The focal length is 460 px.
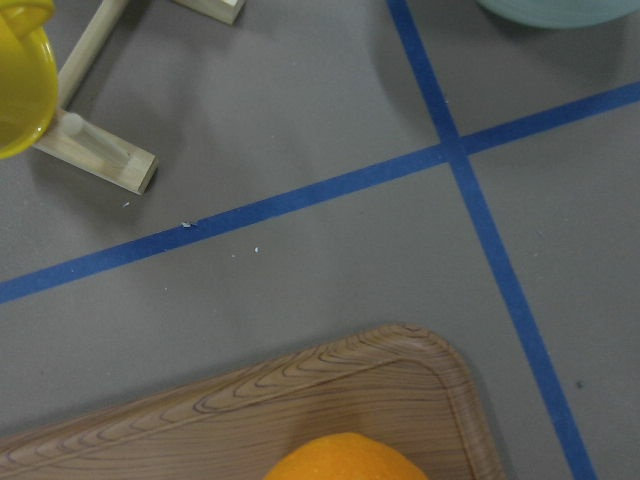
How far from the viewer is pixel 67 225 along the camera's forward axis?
0.728ft

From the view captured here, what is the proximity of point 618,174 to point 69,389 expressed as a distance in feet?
0.911

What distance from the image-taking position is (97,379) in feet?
0.689

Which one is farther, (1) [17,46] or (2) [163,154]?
(2) [163,154]

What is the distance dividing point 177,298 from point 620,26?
262mm

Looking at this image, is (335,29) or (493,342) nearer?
(493,342)

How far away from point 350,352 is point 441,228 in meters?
0.073

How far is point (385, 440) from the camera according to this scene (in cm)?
19.4

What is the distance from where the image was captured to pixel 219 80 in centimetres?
23.4

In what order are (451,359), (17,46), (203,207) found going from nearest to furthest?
(17,46) < (451,359) < (203,207)

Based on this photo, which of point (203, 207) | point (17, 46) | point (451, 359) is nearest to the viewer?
point (17, 46)

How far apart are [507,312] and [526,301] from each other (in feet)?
0.035

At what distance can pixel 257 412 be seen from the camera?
0.195 metres

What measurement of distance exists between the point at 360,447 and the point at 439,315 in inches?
2.98

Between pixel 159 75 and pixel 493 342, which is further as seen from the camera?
pixel 159 75

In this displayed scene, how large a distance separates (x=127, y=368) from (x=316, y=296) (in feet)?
0.301

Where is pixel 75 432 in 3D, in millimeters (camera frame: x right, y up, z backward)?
(-103, -80, -195)

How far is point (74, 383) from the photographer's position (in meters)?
0.210

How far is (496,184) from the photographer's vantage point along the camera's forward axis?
0.738 feet

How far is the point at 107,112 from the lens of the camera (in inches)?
9.09

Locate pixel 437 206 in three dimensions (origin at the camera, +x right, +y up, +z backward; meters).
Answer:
(0.056, 0.017, -0.223)

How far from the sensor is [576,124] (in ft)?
0.753

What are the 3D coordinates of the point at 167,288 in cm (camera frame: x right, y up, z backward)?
(-7.1, -2.2, -21.7)
